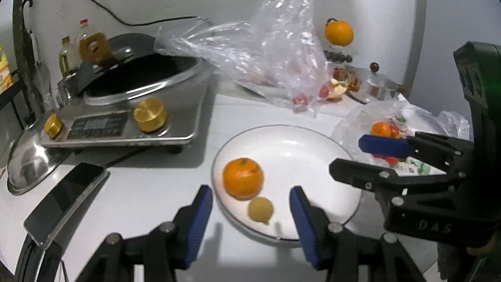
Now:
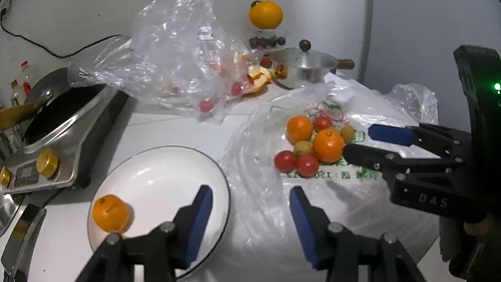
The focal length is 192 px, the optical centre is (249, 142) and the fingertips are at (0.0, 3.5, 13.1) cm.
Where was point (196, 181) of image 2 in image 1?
[326, 162]
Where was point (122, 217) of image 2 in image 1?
[256, 183]
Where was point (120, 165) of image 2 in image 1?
[240, 135]
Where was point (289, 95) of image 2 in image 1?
[369, 105]
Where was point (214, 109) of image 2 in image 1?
[309, 105]
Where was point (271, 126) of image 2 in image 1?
[362, 126]
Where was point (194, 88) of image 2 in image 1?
[295, 83]
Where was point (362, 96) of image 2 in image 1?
[421, 115]
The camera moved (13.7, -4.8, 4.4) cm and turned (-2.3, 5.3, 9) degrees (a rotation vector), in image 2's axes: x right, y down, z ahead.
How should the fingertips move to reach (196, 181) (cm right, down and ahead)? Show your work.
In image 1: (326, 162)
Lens distortion: small
With the camera's turn undone = (326, 162) rotated by (2.3, -5.3, -9) degrees = (307, 143)
Shift in x = 307 − 196 = 111 px
Pixels from centre = 307 − 249 = 58 px
Depth = (focal length × move right − pixels from centre × move ahead) / shift = (192 × 13.7 − 58 × 4.4) / 111 = (2630.4 − 255.2) / 111 = 2375.2 / 111 = 21.4 cm
Right of the camera ≈ -6.1 cm
Down from the camera ≈ 4.5 cm
Offset = (right, down, depth) − fingertips = (-6.1, 4.5, 21.4) − (0.0, 3.5, 13.1) = (-6.1, 1.0, 8.3) cm
Between the fingers? no
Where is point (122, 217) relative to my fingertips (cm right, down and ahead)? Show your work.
In image 1: (256, 183)
Lens distortion: too large to triangulate
Depth by eye ≈ 16.2 cm
Right of the camera ≈ -13.5 cm
Down from the camera ≈ 8.0 cm
Offset = (right, down, depth) − fingertips = (-13.5, 8.0, 16.2) − (0.0, 3.5, 13.1) = (-13.5, 4.5, 3.1) cm
Between the fingers? no
